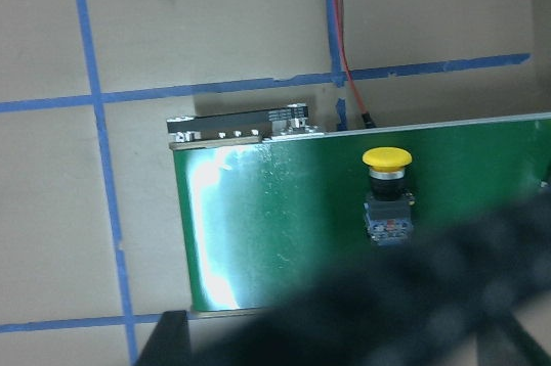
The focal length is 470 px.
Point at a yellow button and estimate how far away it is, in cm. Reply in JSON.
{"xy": [385, 158], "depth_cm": 38.6}
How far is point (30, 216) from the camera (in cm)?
49.5
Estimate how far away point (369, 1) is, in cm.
45.4
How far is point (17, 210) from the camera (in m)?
0.494
